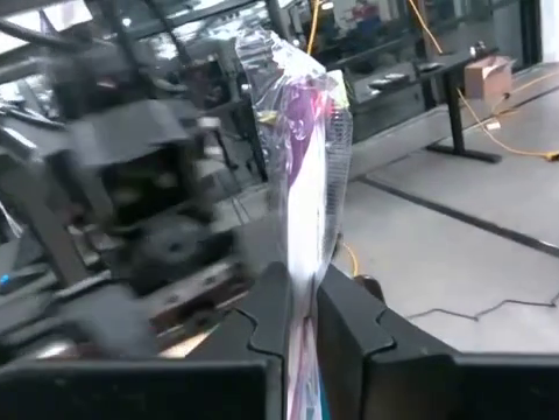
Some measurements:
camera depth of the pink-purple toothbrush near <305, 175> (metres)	0.09
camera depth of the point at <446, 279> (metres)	1.91
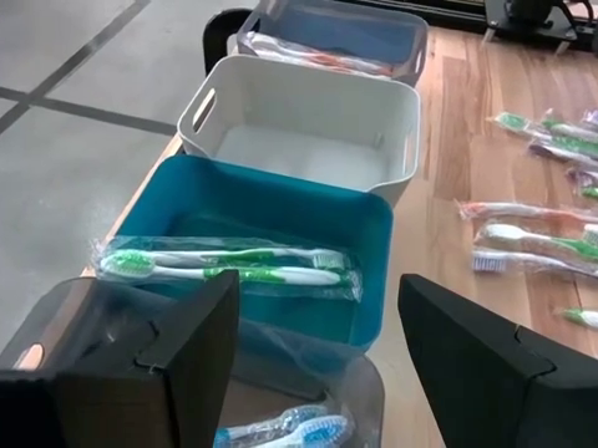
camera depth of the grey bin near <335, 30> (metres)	0.57
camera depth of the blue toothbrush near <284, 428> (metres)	0.24
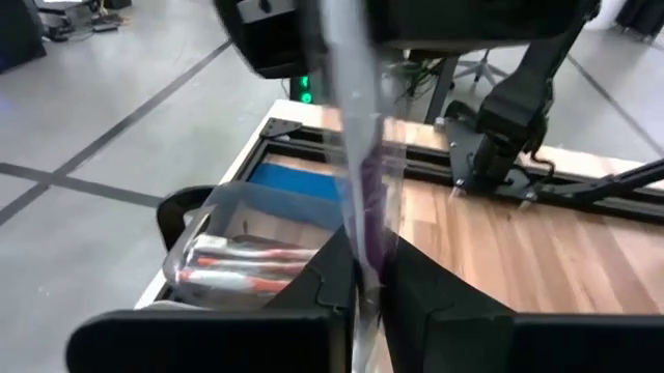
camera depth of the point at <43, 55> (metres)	2.72
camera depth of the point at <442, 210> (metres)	0.50
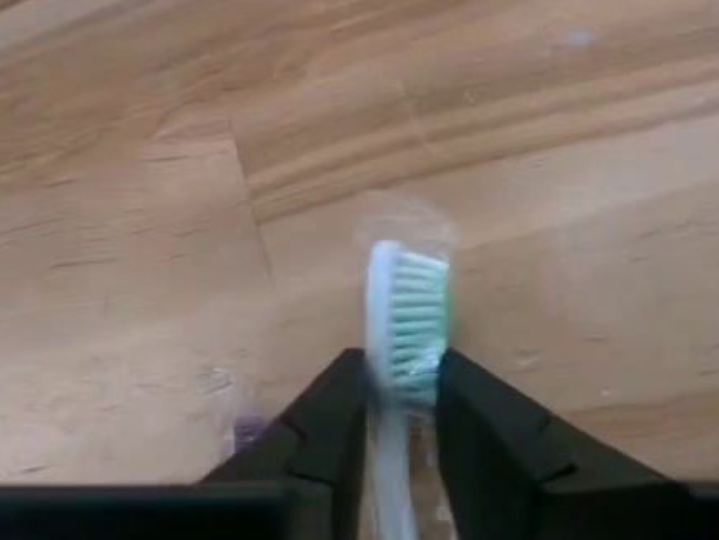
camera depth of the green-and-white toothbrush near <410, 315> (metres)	0.10
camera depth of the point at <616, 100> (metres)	0.10
